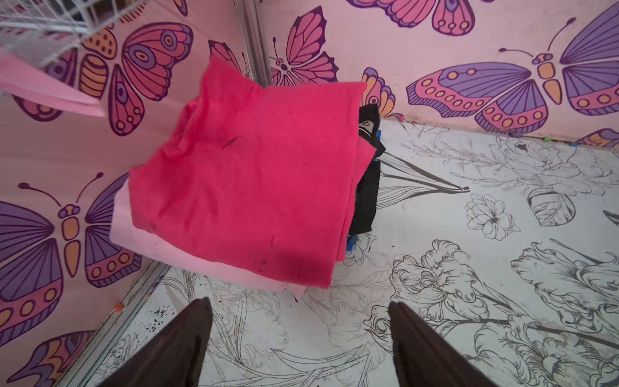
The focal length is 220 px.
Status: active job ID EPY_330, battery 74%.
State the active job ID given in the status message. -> The active job ID is EPY_330.
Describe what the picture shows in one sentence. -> A stack of folded cloths with a bright pinkish-red one on top sits on a white floral-patterned surface, with two dark gripper fingers in the foreground.
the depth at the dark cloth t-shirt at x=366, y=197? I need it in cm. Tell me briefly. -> Roughly 27.7 centimetres from the viewpoint.
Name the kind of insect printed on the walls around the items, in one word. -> Butterfly
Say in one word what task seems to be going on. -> Stacking
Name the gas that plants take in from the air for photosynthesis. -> Carbon dioxide
